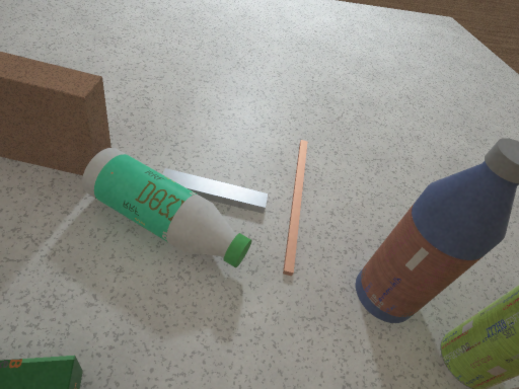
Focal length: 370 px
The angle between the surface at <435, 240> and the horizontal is 90 degrees.
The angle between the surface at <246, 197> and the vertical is 89 degrees.
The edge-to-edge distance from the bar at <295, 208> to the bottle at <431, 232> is 0.067 metres.
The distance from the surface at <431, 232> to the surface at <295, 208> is 0.175 metres.
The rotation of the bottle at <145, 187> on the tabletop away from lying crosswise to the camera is 28 degrees.
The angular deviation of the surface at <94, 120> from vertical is 0 degrees.
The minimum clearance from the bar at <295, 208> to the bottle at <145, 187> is 0.042 metres.
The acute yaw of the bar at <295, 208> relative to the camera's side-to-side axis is 81 degrees.
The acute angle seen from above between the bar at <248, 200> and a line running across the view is 8 degrees.
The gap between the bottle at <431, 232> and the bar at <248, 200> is 0.122 metres.
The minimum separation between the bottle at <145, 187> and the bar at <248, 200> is 0.013 metres.
